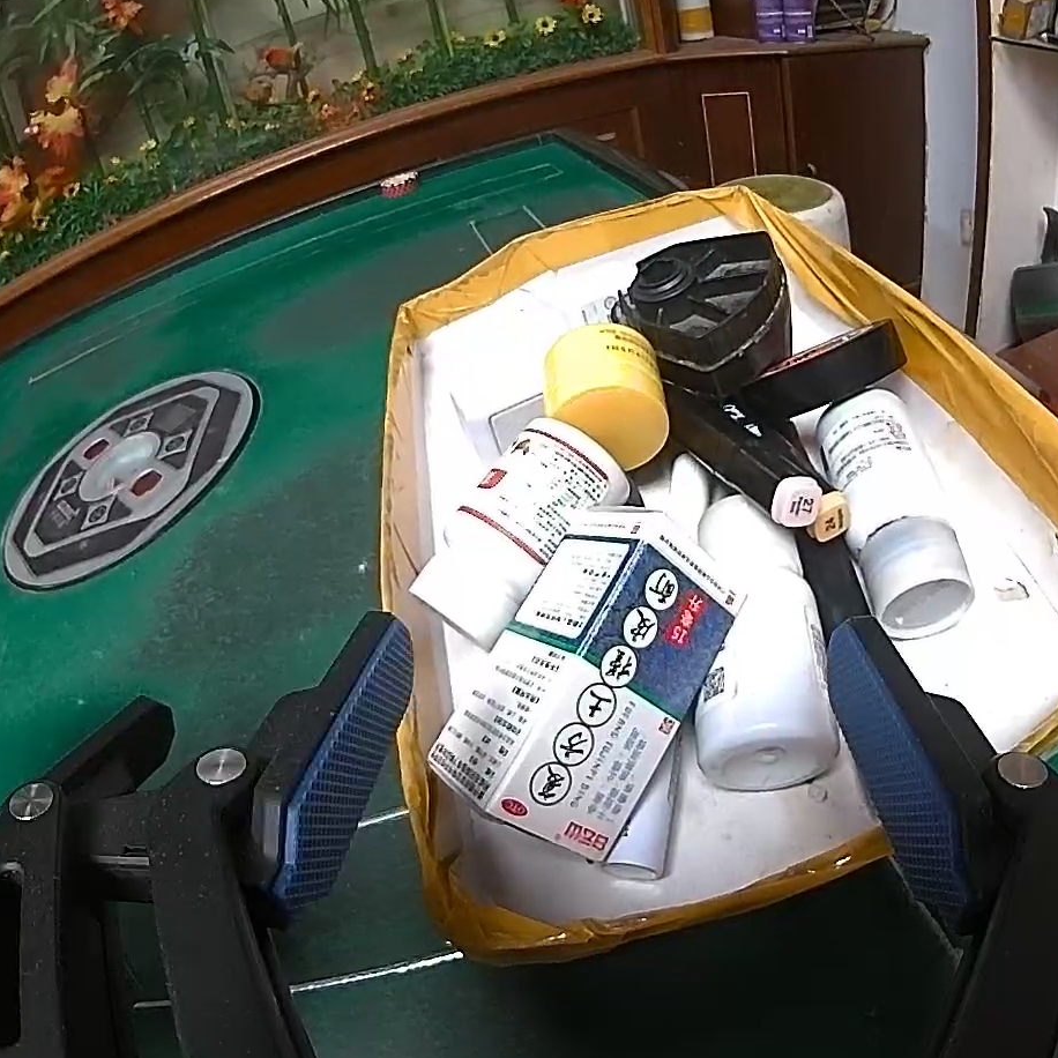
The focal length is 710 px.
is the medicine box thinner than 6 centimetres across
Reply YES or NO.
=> YES
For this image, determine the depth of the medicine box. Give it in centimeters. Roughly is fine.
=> roughly 14 centimetres
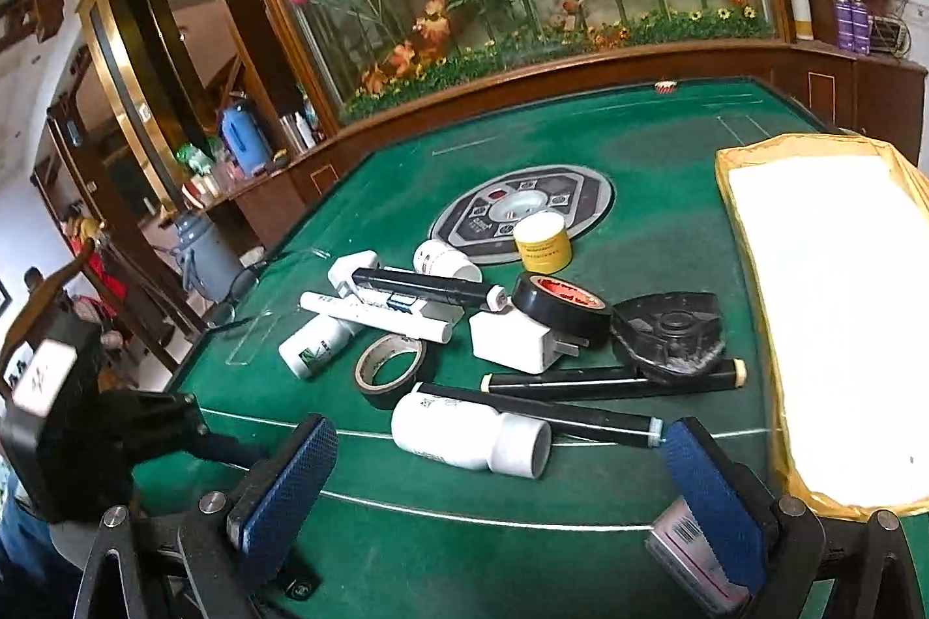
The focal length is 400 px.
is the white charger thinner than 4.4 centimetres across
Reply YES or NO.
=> YES
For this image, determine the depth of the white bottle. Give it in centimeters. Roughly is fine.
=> roughly 19 centimetres
